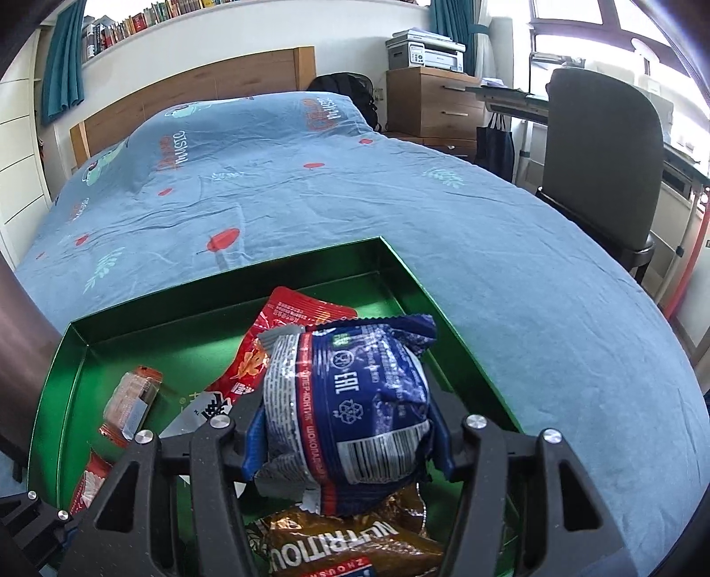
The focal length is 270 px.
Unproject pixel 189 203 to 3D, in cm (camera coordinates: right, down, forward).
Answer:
(-28.5, -16.8, 41.4)

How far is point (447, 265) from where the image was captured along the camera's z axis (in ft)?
0.70

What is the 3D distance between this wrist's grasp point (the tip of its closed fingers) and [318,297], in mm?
85

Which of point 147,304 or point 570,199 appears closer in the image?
point 147,304

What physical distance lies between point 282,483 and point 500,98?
1.40 meters

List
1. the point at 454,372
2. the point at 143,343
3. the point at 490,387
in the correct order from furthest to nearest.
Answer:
the point at 143,343 > the point at 454,372 > the point at 490,387

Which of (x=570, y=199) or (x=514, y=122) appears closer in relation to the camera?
(x=570, y=199)

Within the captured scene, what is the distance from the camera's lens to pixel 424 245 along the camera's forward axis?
0.781 feet

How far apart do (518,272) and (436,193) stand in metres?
0.19

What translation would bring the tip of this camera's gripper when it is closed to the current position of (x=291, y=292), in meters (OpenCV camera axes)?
(-0.040, -0.040, 0.058)

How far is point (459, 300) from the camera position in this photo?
0.18 meters

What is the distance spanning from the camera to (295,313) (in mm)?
175

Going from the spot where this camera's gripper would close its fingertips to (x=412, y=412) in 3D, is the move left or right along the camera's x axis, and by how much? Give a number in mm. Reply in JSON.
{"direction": "right", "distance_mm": 20}

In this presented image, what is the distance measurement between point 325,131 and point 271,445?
918 mm

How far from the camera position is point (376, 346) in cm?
9.7

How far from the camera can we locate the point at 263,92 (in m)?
1.14

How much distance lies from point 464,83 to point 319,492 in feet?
5.78

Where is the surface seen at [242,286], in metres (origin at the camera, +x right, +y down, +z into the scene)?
(-0.079, -0.008, 0.195)

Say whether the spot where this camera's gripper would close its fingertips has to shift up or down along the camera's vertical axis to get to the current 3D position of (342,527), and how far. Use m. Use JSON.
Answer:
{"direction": "down", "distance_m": 0.050}

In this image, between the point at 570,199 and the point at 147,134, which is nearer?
the point at 570,199

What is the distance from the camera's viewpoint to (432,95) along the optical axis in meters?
1.11

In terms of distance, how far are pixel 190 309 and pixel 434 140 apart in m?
1.52

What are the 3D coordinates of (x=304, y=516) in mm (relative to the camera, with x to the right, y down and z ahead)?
(-16, 85, 79)

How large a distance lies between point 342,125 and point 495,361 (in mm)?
890

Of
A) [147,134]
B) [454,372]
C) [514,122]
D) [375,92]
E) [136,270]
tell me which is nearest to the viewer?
[454,372]

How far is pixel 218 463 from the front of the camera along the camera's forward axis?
5.8 centimetres

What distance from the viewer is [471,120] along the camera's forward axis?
1.25m
